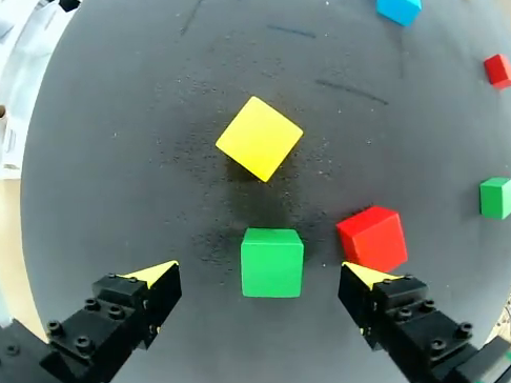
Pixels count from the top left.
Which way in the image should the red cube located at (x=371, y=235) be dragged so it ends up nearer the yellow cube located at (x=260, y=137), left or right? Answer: left
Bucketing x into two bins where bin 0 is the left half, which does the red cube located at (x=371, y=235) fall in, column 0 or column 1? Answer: column 1
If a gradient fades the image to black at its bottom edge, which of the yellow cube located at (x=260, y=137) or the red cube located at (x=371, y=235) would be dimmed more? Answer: the red cube
